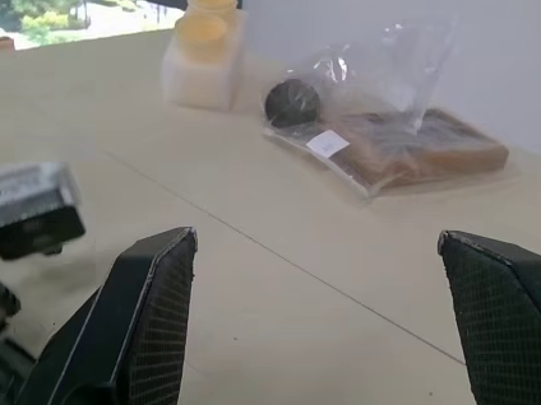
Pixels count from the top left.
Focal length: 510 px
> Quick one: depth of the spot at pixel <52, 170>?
Around 21.9 centimetres
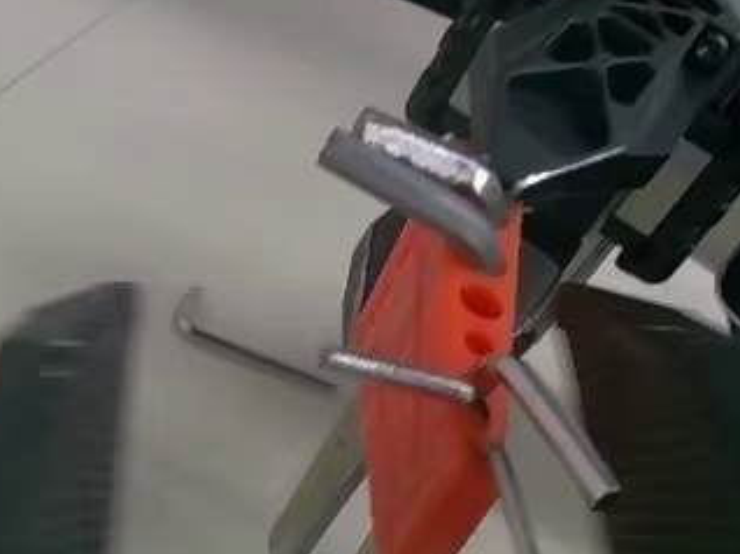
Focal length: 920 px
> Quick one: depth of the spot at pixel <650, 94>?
Around 15.4 centimetres
